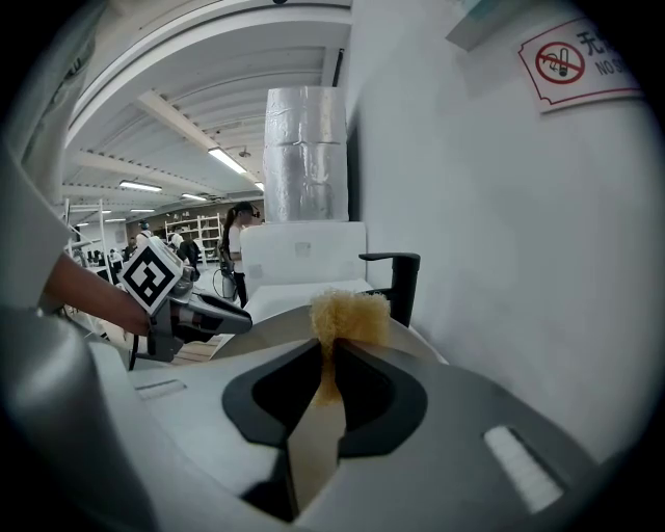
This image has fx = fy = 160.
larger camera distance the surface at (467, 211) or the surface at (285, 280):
surface at (285, 280)
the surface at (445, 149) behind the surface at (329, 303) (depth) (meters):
0.100
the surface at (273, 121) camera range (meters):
0.529
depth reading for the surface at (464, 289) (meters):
0.203
